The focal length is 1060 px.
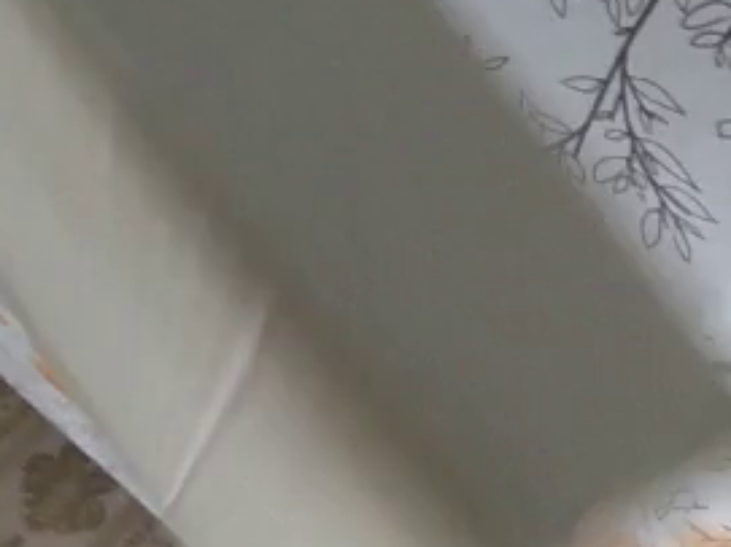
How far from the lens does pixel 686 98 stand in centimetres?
11.4

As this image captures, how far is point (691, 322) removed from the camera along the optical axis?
14.3 cm

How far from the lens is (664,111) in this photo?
0.387 ft

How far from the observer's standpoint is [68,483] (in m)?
0.75

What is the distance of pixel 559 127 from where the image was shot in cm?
13.2

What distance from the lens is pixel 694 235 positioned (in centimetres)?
13.0
